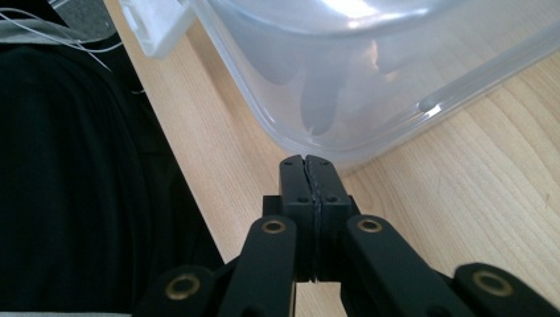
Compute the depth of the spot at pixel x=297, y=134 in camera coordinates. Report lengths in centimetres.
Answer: 23 centimetres or so.
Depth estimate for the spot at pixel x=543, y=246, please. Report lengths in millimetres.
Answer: Estimated at 186 millimetres.
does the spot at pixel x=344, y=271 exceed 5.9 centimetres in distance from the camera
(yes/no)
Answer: yes
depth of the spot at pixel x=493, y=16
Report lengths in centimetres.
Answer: Depth: 22 centimetres.
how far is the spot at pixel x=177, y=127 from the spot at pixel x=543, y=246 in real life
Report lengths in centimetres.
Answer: Just about 28 centimetres.
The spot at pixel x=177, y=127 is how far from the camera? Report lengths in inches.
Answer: Somewhere near 10 inches.
